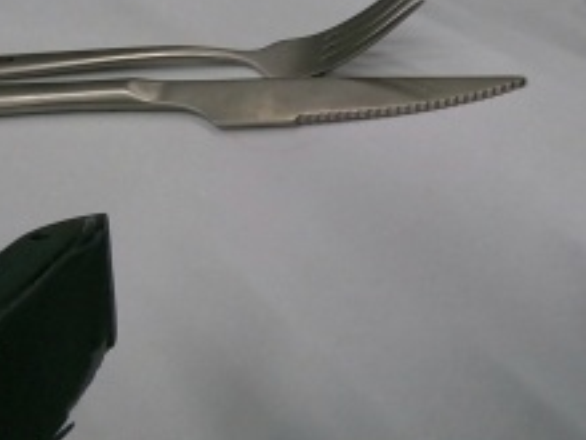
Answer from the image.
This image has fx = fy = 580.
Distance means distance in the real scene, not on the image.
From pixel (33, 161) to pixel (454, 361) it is 5.6 inches.
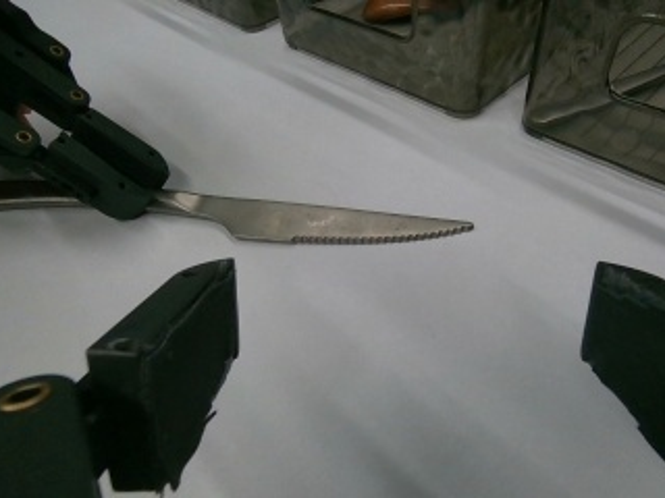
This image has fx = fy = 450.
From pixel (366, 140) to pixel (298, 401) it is 5.2 inches.
